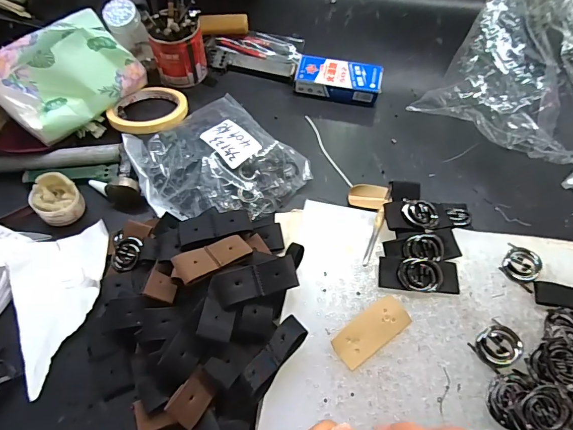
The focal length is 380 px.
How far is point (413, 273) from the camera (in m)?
0.296
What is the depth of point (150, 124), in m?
0.440
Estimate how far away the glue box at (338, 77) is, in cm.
47.9
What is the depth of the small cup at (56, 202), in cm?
38.1
